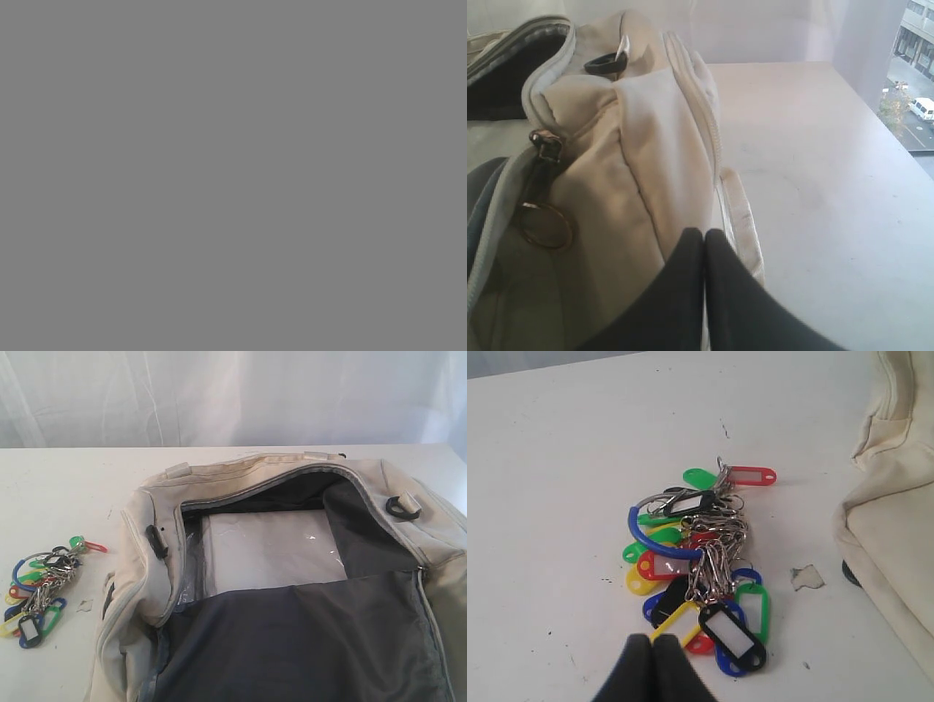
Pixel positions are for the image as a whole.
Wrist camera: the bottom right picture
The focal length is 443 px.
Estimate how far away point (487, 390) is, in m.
0.619
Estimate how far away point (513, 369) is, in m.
0.713
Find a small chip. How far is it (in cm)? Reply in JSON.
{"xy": [806, 576], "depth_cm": 30.9}
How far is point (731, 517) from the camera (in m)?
0.339
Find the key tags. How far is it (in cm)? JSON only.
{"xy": [706, 573], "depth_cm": 30.0}
